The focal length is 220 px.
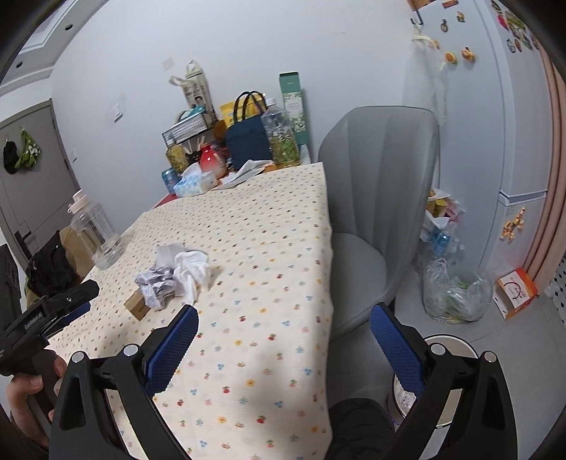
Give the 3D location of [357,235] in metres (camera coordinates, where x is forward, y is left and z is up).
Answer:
(0.775, -0.275, 0.028)

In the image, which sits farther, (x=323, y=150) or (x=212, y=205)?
(x=323, y=150)

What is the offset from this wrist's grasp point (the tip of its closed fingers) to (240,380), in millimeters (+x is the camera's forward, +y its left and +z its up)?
(45, 42, -95)

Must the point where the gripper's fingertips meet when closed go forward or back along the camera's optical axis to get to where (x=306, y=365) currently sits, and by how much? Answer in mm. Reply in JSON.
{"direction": "forward", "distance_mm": 49}

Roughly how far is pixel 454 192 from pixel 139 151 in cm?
182.9

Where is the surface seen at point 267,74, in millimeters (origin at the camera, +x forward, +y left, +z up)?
(799, 74, 790)

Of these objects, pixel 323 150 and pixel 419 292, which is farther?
pixel 419 292

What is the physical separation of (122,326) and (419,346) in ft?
1.260

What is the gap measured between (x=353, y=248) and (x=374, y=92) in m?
0.766

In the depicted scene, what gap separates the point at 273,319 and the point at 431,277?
0.874m

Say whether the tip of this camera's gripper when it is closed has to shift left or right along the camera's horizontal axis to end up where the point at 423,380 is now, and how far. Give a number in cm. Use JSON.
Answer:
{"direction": "right", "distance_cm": 5.0}

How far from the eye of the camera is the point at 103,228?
0.441 m

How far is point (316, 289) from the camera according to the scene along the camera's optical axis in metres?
0.254

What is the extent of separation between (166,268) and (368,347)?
874 mm

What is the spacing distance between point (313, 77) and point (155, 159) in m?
0.996

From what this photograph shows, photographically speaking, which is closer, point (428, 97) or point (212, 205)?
point (212, 205)

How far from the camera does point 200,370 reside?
7.44 inches

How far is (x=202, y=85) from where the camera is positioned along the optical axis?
0.790m

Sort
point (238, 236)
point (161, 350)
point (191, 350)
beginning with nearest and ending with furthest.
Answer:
point (161, 350) → point (191, 350) → point (238, 236)

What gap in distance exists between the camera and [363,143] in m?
0.618

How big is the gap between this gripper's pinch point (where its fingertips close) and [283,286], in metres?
0.135

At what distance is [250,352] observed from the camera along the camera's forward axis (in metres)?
0.198

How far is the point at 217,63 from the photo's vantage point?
762 mm

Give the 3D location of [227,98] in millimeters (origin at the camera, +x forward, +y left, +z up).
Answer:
(881, 272, 711)

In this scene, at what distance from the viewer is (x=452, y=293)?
0.692 m

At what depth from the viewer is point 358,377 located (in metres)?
0.731

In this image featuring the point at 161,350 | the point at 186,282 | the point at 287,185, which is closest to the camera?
the point at 161,350
